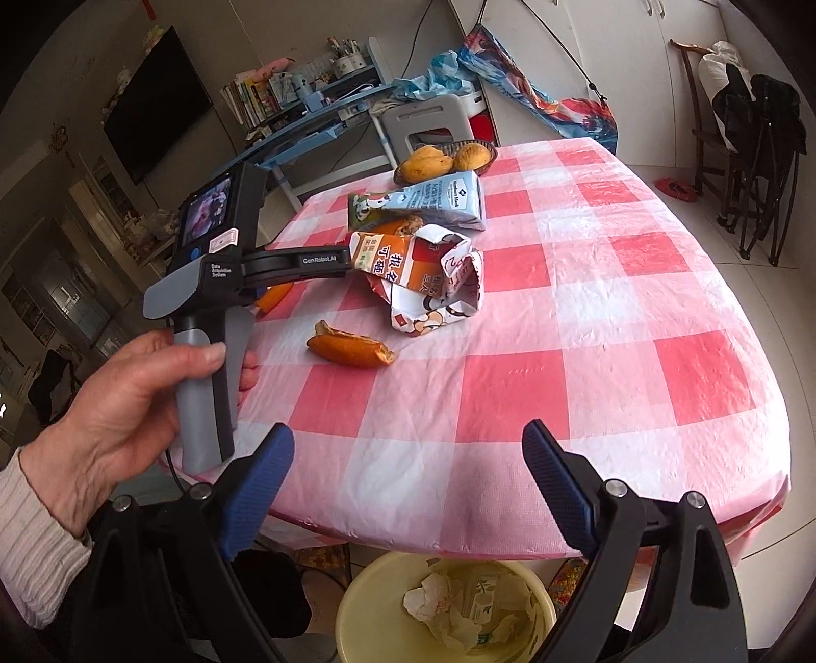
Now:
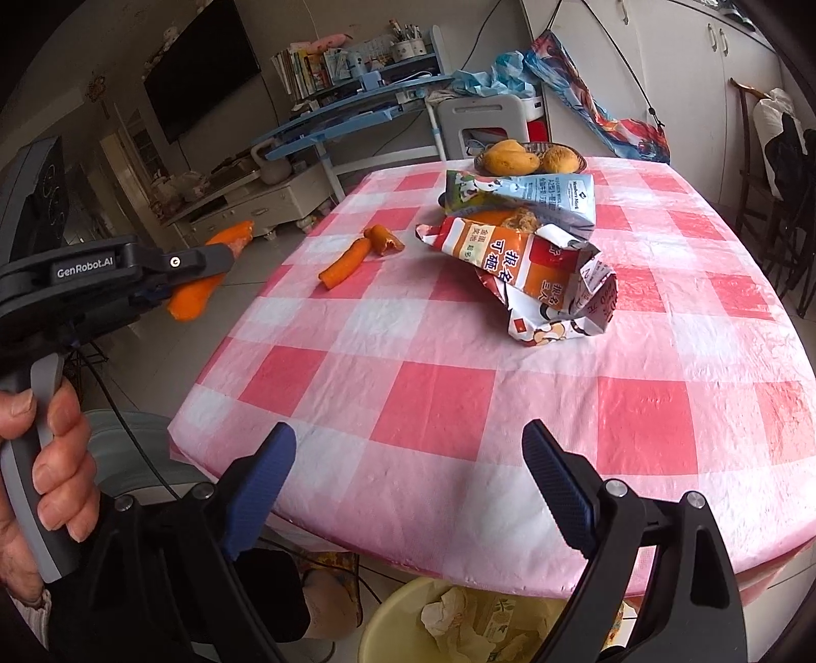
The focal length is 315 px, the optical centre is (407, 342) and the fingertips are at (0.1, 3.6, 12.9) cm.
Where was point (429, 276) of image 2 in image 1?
[341, 288]
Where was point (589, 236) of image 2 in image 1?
[481, 226]
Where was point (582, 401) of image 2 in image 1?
[448, 379]
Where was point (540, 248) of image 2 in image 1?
[421, 247]
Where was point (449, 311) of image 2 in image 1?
[352, 318]
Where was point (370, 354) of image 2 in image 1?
[291, 362]
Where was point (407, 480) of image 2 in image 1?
[308, 456]
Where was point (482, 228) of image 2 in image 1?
[372, 238]
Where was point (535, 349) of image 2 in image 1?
[417, 338]
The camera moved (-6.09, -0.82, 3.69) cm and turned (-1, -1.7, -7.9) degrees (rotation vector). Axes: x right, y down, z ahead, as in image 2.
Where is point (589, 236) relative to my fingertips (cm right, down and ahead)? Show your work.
In image 1: (481, 226)
Lens distortion: too large to triangulate
Depth by eye ≈ 21.1 cm
Right of the camera ≈ 14.6 cm
Down from the camera ≈ -8.5 cm
From the fingertips = (right, down, depth) − fingertips = (14.6, -8.5, 21.1) − (0.1, 3.6, 12.9) = (14.5, -12.1, 8.2) cm
Would the fingertips close on that exact spot? no
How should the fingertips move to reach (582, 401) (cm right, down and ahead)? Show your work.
In image 1: (448, 379)
Lens distortion: too large to triangulate
Depth by eye ≈ 13.6 cm
Right of the camera ≈ 8.6 cm
Down from the camera ≈ 2.9 cm
From the fingertips = (right, down, depth) − fingertips = (8.6, 2.9, 13.6) − (0.1, 3.6, 12.9) = (8.5, -0.7, 0.7) cm
Would the fingertips close on that exact spot? no
